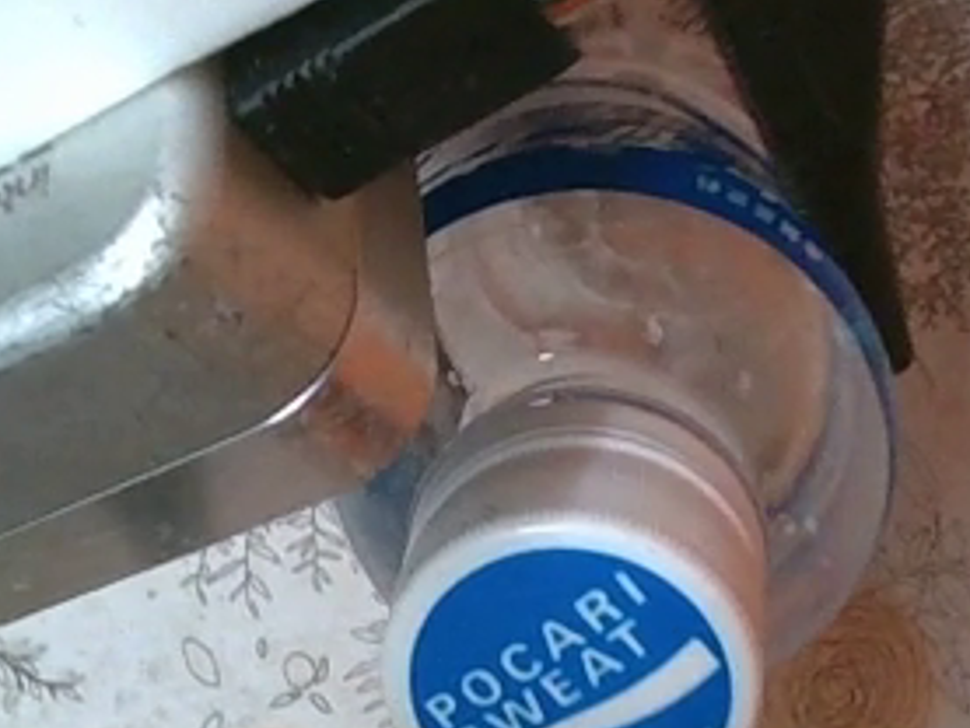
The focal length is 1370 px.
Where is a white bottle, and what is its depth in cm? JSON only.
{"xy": [635, 505], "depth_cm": 10.1}
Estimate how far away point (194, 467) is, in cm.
7.6
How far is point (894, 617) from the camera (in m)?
0.29
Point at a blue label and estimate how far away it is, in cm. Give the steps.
Position in the image: (576, 687)
Edges: (411, 686), (733, 686)
Size in pixels = 733 − 411 = 322 px
Physical size ≈ 2.4 cm
Distance from the camera = focal length × physical size / size in pixels = 1370 × 2.4 / 322 = 10.2 cm
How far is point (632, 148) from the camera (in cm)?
13.7
